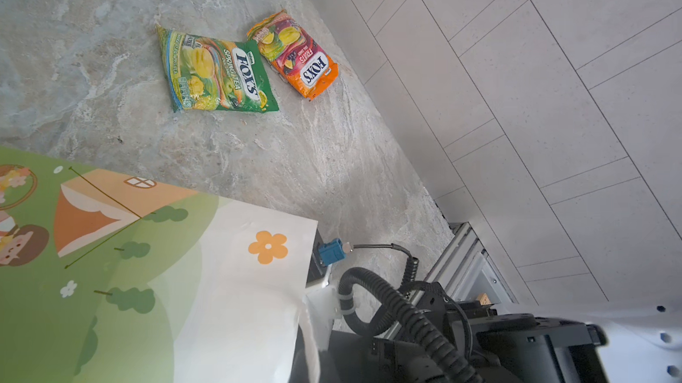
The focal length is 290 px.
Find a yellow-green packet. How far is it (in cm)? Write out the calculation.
Position in the image: (218, 72)
Endpoints: (163, 68), (265, 70)
Apparent span = √((265 - 163)² + (70 - 68)²) = 102 px
Actual span ≈ 15.9 cm
Depth = focal length · actual span / apparent span = 290 · 15.9 / 102 = 45.2 cm
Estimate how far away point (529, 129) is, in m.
0.541
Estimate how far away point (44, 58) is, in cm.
34.6
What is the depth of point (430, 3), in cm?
56.4
